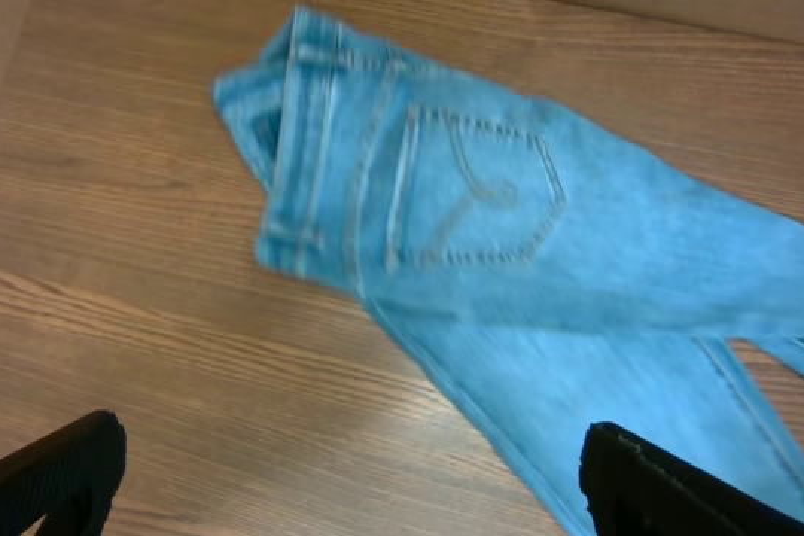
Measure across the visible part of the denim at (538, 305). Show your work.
True size: about 52.0 cm
Edge pixels: (245, 159), (786, 428)
Size in pixels = sqrt((786 - 245)^2 + (428 - 159)^2) = 604 px
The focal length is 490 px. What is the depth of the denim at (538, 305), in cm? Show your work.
Distance from the camera = focal length * true size / size in pixels = 490 * 52.0 / 604 = 42.2 cm
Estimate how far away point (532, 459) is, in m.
0.403
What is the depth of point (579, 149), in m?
0.438
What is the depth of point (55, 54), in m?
0.484
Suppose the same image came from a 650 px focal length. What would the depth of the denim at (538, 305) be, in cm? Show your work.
Distance from the camera = focal length * true size / size in pixels = 650 * 52.0 / 604 = 56.0 cm
